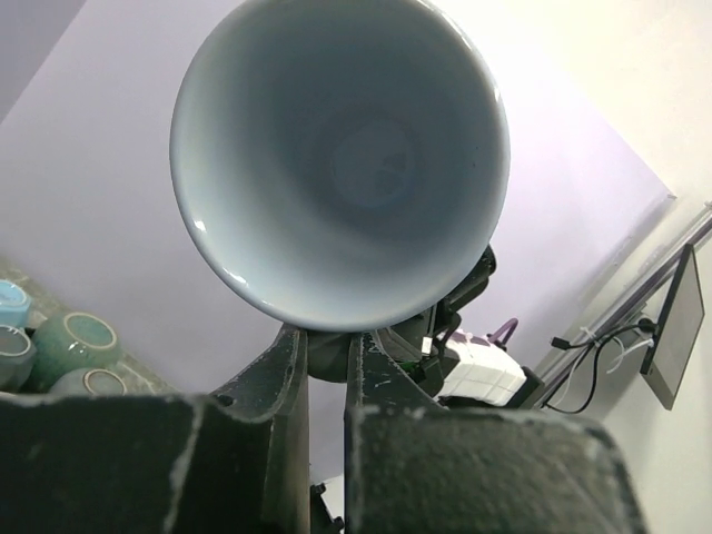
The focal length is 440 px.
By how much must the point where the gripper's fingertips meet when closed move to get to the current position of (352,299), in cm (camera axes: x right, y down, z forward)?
(0.5, -0.9, -2.6)

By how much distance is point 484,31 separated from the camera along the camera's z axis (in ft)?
2.365

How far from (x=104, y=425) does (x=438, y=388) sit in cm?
34.8

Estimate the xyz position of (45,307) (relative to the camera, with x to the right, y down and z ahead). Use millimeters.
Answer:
(-500, 61, 697)

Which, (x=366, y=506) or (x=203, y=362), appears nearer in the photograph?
(x=366, y=506)

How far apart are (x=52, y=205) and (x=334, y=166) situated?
31.56 inches

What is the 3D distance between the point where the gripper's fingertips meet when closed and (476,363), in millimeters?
318

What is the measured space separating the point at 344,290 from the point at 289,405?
2.28 inches

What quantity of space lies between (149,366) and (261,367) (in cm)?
81.2

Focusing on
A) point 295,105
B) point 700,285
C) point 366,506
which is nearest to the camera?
point 366,506

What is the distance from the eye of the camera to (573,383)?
798mm

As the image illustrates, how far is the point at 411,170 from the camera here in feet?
0.476

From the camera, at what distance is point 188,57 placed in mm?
718

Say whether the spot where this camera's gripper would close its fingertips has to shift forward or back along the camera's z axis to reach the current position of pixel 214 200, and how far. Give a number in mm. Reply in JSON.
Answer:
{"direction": "back", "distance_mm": 30}

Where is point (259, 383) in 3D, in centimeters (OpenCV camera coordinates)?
(-1.9, 2.2, 8.6)

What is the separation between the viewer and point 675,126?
30.39 inches

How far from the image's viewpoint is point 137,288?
2.562 feet

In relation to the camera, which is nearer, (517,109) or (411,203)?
(411,203)

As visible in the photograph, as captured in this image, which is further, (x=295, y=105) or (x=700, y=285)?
(x=700, y=285)

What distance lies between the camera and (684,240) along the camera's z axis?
2.432 ft

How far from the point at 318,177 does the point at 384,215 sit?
26mm

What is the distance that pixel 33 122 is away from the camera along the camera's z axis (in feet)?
2.396

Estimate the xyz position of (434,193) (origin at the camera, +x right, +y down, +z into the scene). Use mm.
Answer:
(25, -24, 136)

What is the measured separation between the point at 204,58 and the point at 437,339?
0.288m

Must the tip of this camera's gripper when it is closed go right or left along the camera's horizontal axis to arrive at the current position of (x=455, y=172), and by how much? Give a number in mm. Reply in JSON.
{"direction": "right", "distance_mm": 35}

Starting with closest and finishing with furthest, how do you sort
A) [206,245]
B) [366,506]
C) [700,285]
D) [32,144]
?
[366,506] < [206,245] < [32,144] < [700,285]

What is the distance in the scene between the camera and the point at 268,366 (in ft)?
0.313
